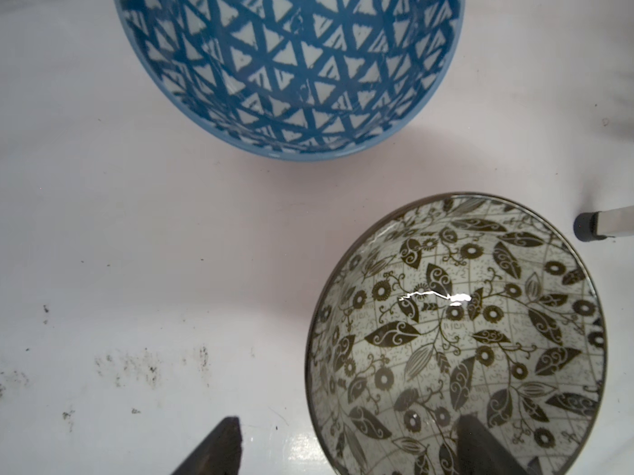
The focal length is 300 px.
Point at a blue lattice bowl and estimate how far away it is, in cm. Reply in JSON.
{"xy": [291, 70], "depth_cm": 14.8}
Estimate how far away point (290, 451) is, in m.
0.161
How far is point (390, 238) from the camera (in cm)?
12.1
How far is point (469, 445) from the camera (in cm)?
8.8
